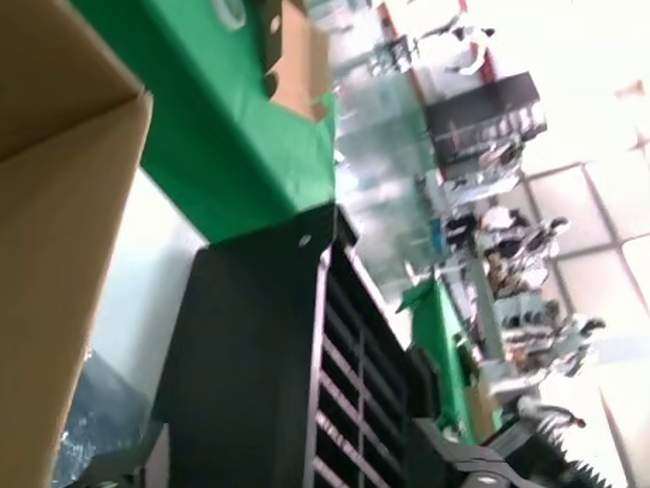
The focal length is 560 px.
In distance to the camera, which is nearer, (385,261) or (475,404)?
(475,404)

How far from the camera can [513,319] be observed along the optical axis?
417.3cm

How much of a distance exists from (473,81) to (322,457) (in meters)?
9.206

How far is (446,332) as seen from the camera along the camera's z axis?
1890 mm

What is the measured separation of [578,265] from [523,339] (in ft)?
15.260

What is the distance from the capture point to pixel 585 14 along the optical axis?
8.506 metres

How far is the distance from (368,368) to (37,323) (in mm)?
438

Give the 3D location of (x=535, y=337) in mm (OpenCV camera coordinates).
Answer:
(1519, 680, 4192)

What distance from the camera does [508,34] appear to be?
866.4 centimetres

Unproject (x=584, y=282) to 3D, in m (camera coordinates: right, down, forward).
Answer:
(3.626, 0.540, 8.125)

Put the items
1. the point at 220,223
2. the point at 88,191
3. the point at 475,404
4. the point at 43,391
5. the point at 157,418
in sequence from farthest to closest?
the point at 475,404, the point at 220,223, the point at 157,418, the point at 88,191, the point at 43,391

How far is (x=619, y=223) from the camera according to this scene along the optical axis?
8.386 metres

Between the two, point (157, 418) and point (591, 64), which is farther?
point (591, 64)

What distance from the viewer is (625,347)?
6.990 meters

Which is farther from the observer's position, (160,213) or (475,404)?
(475,404)

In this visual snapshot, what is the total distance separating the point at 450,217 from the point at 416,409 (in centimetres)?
683.3

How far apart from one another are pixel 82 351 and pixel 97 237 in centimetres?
5.5

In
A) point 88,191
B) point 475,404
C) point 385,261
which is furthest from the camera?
point 385,261

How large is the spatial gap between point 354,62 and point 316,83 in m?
5.140

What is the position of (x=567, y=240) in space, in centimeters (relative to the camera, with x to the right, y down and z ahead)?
(357.7, -5.8, 854.4)

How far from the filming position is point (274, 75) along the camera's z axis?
97.0cm

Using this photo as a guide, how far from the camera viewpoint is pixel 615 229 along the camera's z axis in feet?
27.441

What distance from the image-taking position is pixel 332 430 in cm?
47.8
